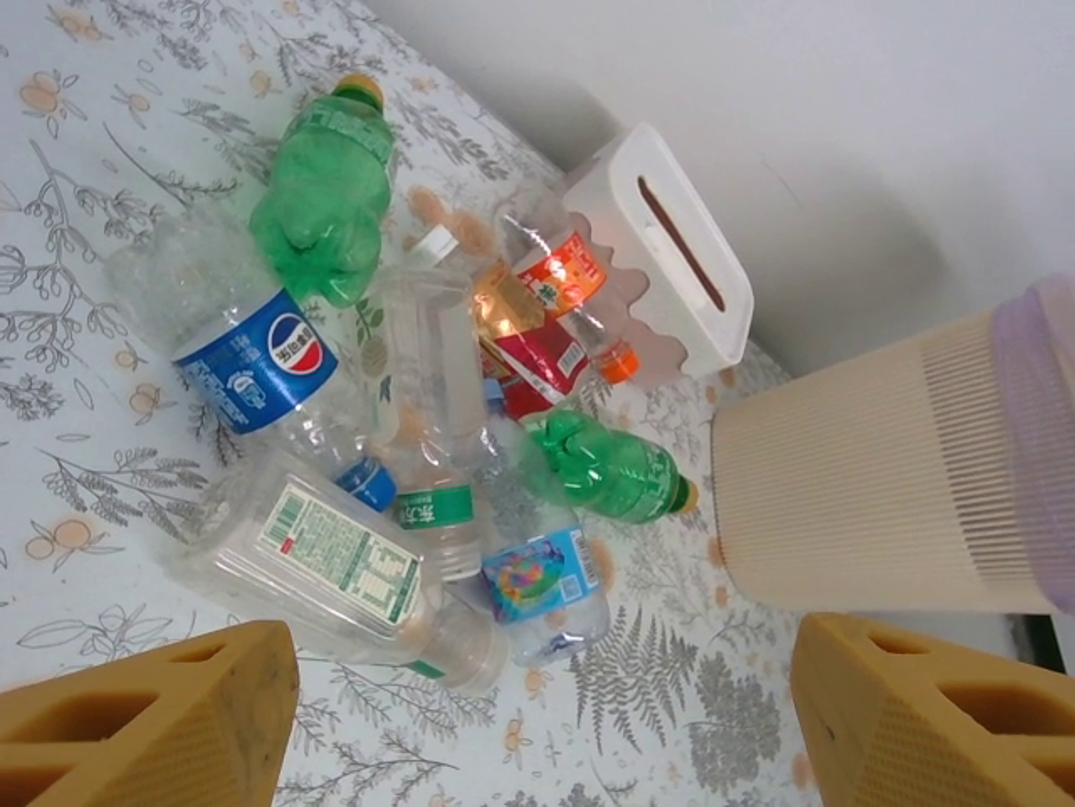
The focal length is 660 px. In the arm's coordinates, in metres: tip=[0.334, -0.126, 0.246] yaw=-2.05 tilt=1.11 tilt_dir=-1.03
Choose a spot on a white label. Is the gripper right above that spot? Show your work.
White label: pixel (378, 575)
Where the gripper would land: (87, 684)
Gap right in the picture ≈ 0.085 m
Gap up in the picture ≈ 0.043 m
Picture right, in the arm's axes = (cos(yaw), sin(yaw)) = (cos(-2.05), sin(-2.05)) = (-0.461, -0.887)
Picture up, in the arm's axes = (-sin(yaw), cos(yaw)) = (0.887, -0.461)
Move = gap right × picture right + gap up × picture up = 0.085 × (-0.461, -0.887) + 0.043 × (0.887, -0.461) = (-0.001, -0.095) m
Target = tip + move = (0.334, -0.126) + (-0.001, -0.095) = (0.333, -0.221) m
Distance to move = √((-0.001)² + (-0.095)²) = 0.095 m
Lined up (within 0.02 m)? 0.095 ≥ 0.02, so no
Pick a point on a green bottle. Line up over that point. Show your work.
Green bottle: pixel (314, 222)
Where the gripper would land: (87, 684)
Gap right in the picture ≈ 0.029 m
Gap up in the picture ≈ 0.193 m
Picture right, in the arm's axes = (cos(yaw), sin(yaw)) = (cos(-2.05), sin(-2.05)) = (-0.461, -0.887)
Picture up, in the arm's axes = (-sin(yaw), cos(yaw)) = (0.887, -0.461)
Move = gap right × picture right + gap up × picture up = 0.029 × (-0.461, -0.887) + 0.193 × (0.887, -0.461) = (0.158, -0.115) m
Target = tip + move = (0.334, -0.126) + (0.158, -0.115) = (0.492, -0.241) m
Distance to move = √(0.158² + (-0.115)²) = 0.195 m
Already lined up (within 0.02 m)? 0.195 ≥ 0.02, so no
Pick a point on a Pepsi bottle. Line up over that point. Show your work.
Pepsi bottle: pixel (195, 290)
Where the gripper would land: (87, 684)
Gap right in the picture ≈ -0.011 m (measured parallel to the ground, though from here the point appears right of the landing spot)
Gap up in the picture ≈ 0.141 m
Picture right, in the arm's axes = (cos(yaw), sin(yaw)) = (cos(-2.05), sin(-2.05)) = (-0.461, -0.887)
Picture up, in the arm's axes = (-sin(yaw), cos(yaw)) = (0.887, -0.461)
Move = gap right × picture right + gap up × picture up = -0.011 × (-0.461, -0.887) + 0.141 × (0.887, -0.461) = (0.130, -0.055) m
Target = tip + move = (0.334, -0.126) + (0.130, -0.055) = (0.464, -0.181) m
Distance to move = √(0.130² + (-0.055)²) = 0.141 m
Already lined up (within 0.02 m)? 0.141 ≥ 0.02, so no
